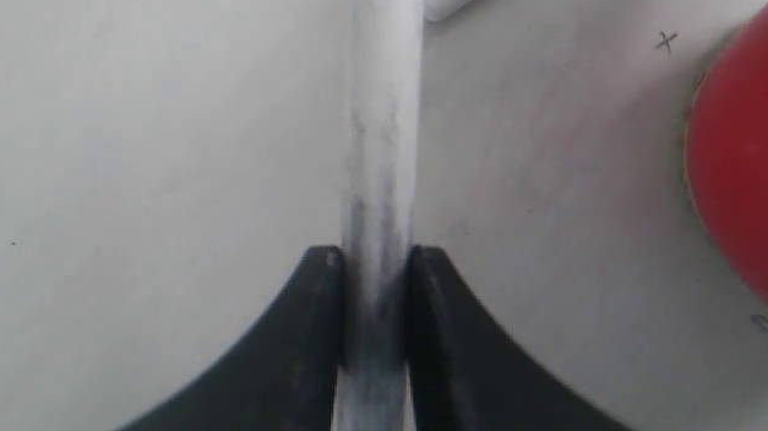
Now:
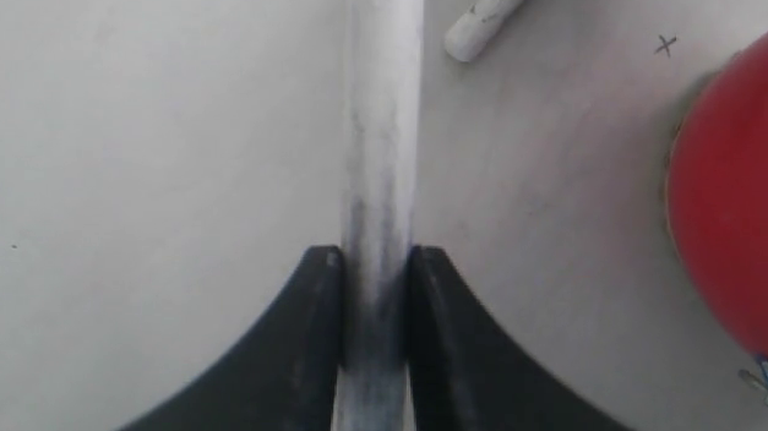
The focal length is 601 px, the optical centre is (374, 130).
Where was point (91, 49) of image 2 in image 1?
[88, 45]
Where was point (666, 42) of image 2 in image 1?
[667, 38]
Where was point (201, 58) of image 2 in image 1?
[199, 53]
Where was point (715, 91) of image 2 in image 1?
[717, 83]
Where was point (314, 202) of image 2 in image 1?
[313, 198]
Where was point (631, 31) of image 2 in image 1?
[631, 24]
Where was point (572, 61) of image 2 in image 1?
[572, 55]
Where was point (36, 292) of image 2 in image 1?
[34, 289]
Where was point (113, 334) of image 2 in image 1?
[112, 331]
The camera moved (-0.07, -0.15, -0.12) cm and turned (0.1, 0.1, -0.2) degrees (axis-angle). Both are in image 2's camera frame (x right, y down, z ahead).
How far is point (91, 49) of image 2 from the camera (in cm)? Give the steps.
Same point in image 1: (88, 45)
Lens distortion: small
Corrected for the turn = (88, 45) rotated by (-0.1, -0.1, 0.2) degrees = (87, 45)
Shift in x = 87 - 91 = -4 px, too small to triangulate
Depth ≈ 24.5 cm
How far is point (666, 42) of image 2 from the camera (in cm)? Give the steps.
Same point in image 1: (667, 38)
Lens distortion: small
Corrected for the turn = (667, 38) rotated by (-0.1, -0.1, 0.2) degrees = (666, 40)
Shift in y = 40 - 42 = -2 px, too small to triangulate
Depth ≈ 23.9 cm
